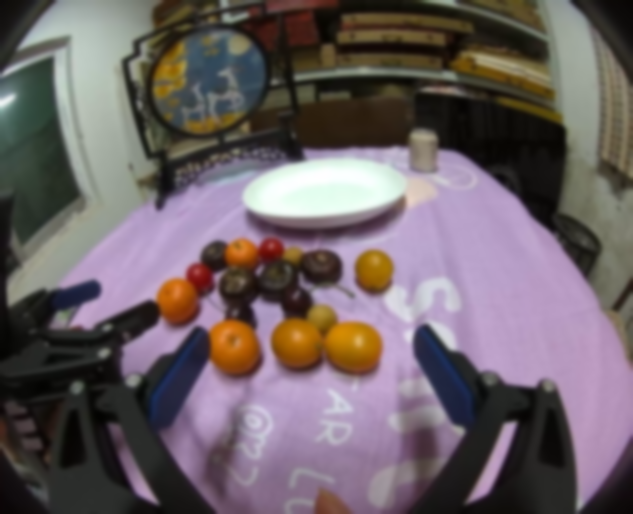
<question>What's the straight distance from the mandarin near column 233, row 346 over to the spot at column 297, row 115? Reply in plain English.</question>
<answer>The distance is about 56.2 centimetres.</answer>
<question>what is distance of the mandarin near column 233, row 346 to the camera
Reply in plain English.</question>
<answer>Around 15.3 centimetres.</answer>
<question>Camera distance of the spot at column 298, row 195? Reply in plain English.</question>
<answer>I'd say 40.4 centimetres.</answer>
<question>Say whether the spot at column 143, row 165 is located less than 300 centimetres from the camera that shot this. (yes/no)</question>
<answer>yes</answer>
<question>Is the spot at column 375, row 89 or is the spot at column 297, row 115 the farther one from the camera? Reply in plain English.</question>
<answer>The spot at column 375, row 89 is farther.</answer>
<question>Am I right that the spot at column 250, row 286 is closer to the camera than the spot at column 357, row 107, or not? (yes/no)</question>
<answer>yes</answer>
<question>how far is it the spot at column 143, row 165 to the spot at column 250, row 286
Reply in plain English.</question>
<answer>Estimated: 149.7 centimetres.</answer>
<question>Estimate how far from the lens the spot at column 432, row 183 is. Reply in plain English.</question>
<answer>I'd estimate 40.3 centimetres.</answer>
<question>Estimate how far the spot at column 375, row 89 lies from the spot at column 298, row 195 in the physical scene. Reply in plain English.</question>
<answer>Just about 104.1 centimetres.</answer>
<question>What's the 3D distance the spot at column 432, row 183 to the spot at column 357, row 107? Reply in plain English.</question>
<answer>Around 86.0 centimetres.</answer>
